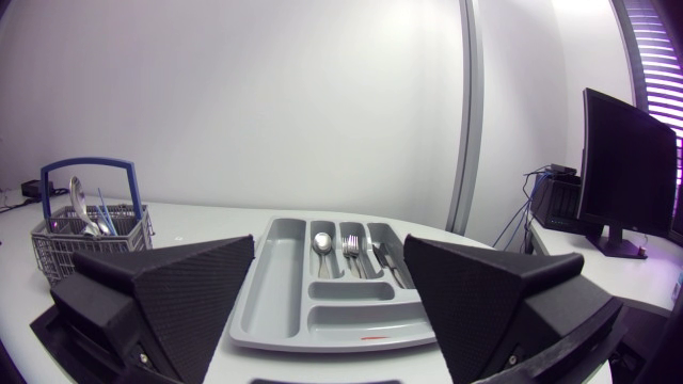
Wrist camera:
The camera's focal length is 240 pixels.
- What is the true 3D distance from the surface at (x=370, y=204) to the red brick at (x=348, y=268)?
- No red brick visible.
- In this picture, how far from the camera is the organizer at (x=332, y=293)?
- 0.336m.
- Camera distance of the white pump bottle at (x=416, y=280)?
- Not visible.
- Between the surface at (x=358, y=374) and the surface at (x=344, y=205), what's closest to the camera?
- The surface at (x=358, y=374).
